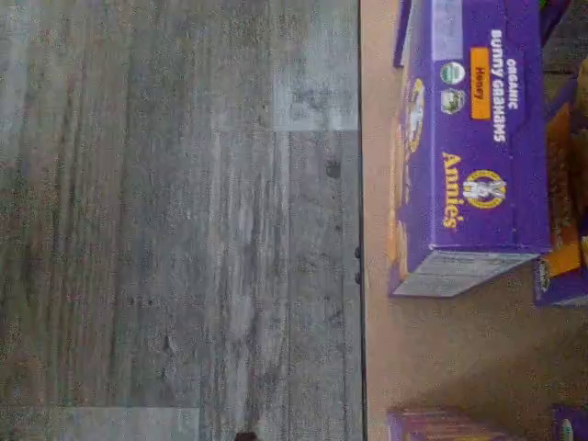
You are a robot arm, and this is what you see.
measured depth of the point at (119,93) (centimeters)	53.5
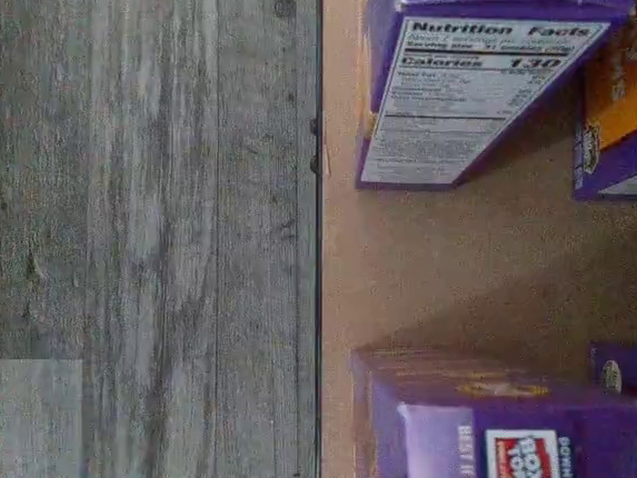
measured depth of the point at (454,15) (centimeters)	13.3
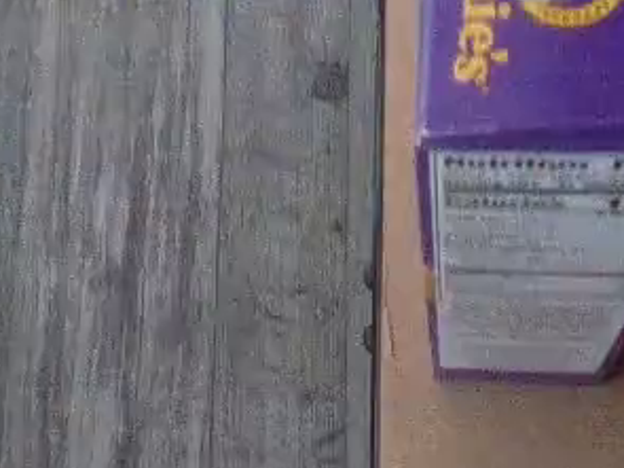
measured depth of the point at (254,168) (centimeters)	46.6
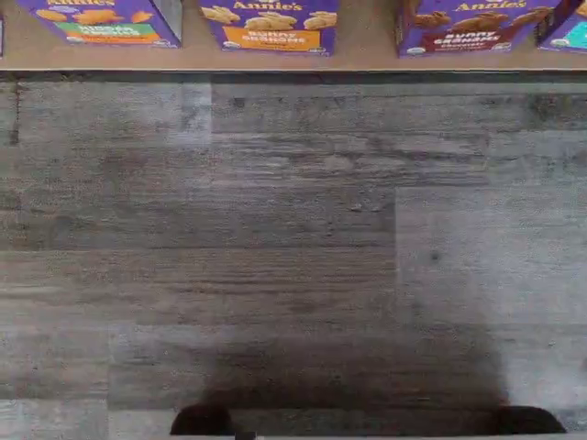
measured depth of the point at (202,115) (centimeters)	75.0
